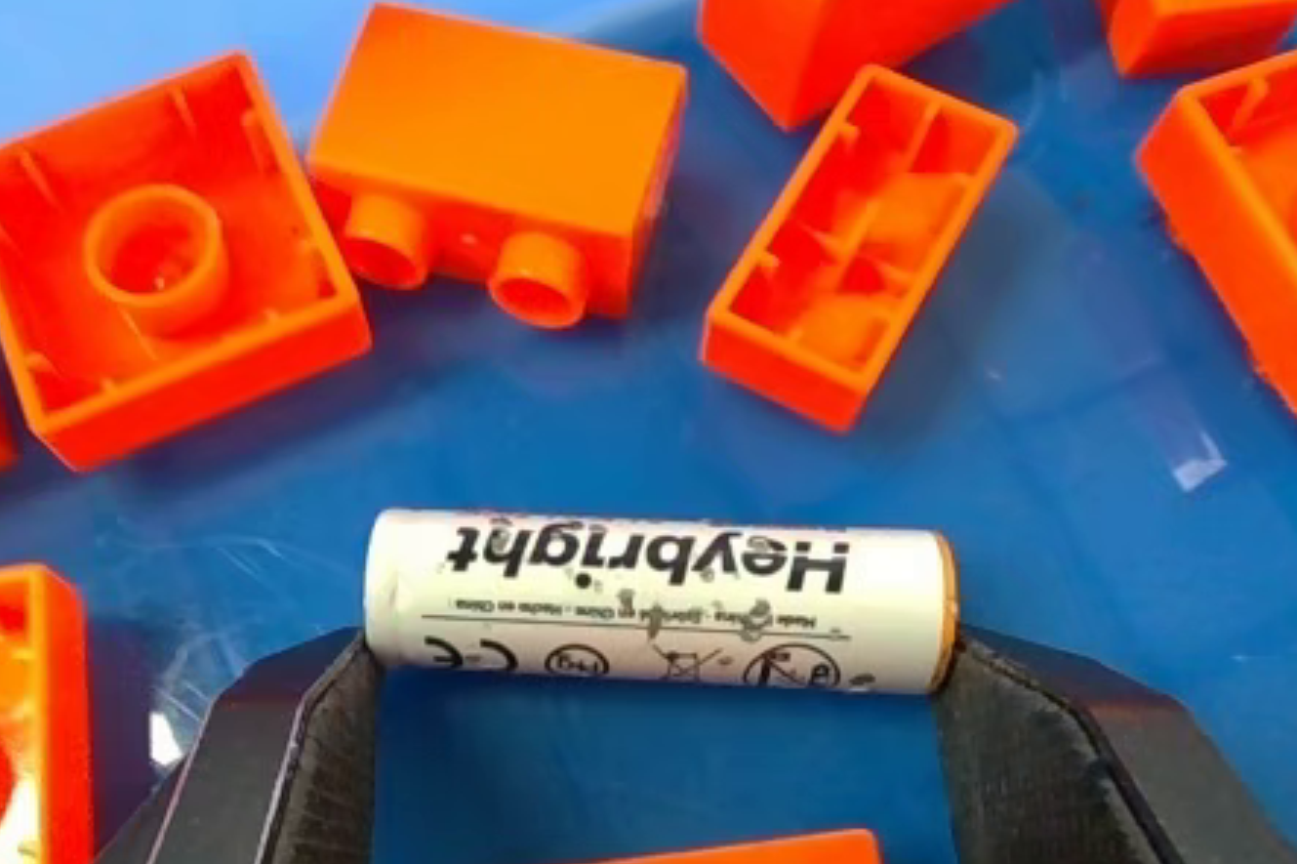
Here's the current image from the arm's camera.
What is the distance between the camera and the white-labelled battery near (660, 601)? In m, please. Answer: About 0.099 meters.
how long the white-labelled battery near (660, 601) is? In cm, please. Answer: About 5.0 centimeters.
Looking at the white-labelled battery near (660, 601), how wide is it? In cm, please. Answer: About 1.4 centimeters.
